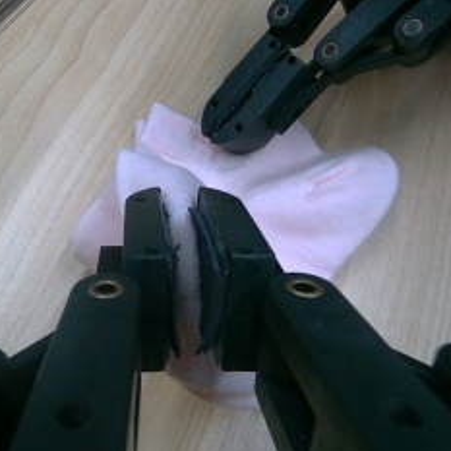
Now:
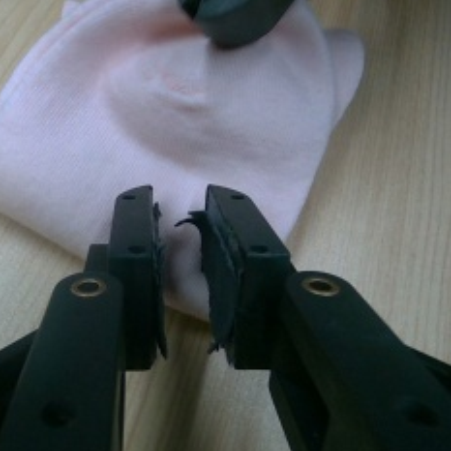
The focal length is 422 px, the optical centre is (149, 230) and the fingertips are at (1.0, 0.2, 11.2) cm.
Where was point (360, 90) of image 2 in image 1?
[395, 200]
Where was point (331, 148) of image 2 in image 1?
[364, 241]
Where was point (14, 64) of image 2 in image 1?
[103, 150]
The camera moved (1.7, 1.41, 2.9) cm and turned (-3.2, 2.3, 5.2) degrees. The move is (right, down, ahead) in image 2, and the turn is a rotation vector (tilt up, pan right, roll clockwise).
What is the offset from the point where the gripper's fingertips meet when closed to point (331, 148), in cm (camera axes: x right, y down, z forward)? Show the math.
Same point in image 1: (364, 241)
Lens distortion: small
With the camera's turn undone = (364, 241) rotated by (3.2, -2.3, -5.2) degrees = (342, 199)
Parallax in y = 199 - 148 = 51 px
Pixels from centre = 199 - 230 = -31 px
Depth = (focal length × move down - pixels from centre × move ahead) / parallax = (422 × 1.41 - (-31) × 2.9) / 51 = (595.02 - (-89.9)) / 51 = 684.92 / 51 = 13.4 cm
Right of the camera = (x - centre x) × depth / focal length = (331 - 149) × 13.4 / 422 = 5.8 cm
Down from the camera = (y - centre y) × depth / focal length = (148 - 230) × 13.4 / 422 = -2.6 cm
Offset = (right, down, depth) - fingertips = (5.8, -2.6, 13.4) - (1.0, 0.2, 11.2) = (4.8, -2.8, 2.2) cm
Is that point where the fingertips would close? no
